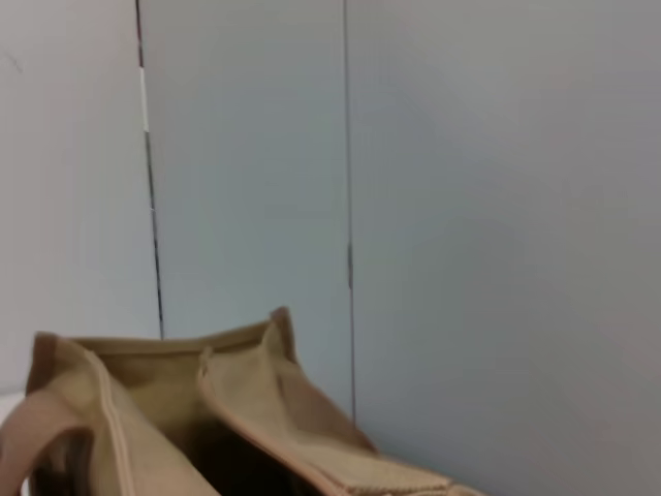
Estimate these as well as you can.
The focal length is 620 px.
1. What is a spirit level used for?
Checking that a surface is level
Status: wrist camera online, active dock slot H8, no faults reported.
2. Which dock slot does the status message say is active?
The active dock slot is H8.
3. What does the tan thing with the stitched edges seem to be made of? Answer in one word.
Fabric
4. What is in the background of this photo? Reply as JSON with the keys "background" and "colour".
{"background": "flat panels with narrow vertical gaps", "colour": "pale grey"}
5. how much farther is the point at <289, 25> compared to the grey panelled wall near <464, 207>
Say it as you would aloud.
One hundred thirty-seven millimetres
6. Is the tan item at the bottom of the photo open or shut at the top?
It is open at the top.
